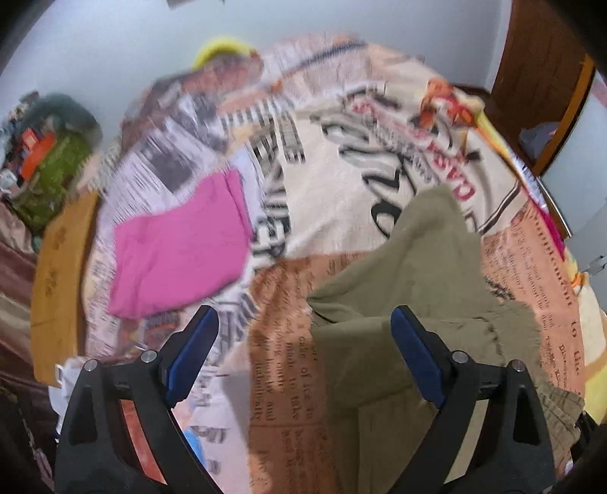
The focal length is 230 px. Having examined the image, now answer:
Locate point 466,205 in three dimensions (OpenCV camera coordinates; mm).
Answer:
(204, -50, 240)

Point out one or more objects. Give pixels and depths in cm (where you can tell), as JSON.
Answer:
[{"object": "wooden door", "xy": [538, 49]}, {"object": "pink cloth", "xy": [178, 250], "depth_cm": 27.9}, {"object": "wooden board", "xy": [57, 274]}, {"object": "pants", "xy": [410, 304]}]

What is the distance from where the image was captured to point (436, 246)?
19.3 centimetres

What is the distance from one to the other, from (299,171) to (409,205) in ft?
0.40

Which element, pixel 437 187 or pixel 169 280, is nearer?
pixel 437 187

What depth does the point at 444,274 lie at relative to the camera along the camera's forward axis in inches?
7.17

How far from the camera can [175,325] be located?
0.26 metres

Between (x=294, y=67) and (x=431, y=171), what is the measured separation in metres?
0.36

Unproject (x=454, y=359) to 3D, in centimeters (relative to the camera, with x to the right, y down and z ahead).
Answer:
(5.4, 4.1, 6.4)

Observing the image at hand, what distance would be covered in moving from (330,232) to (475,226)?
19.4cm

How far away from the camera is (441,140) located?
0.930 ft

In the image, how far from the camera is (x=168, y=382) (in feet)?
0.19

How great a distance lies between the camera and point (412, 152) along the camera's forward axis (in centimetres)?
25.3

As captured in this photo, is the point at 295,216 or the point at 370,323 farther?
the point at 295,216

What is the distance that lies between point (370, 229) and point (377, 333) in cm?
10.8

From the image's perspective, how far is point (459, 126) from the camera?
24.9 centimetres

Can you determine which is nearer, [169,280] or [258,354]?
[258,354]

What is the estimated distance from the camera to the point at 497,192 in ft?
0.73
